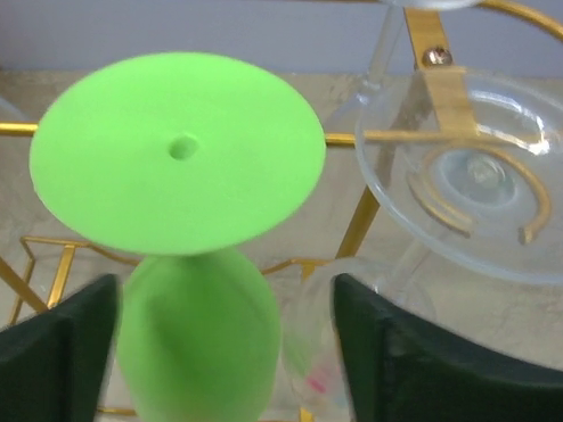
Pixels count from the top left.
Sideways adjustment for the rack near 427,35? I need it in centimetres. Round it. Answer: right: 7
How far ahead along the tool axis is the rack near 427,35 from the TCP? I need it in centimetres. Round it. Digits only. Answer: 7
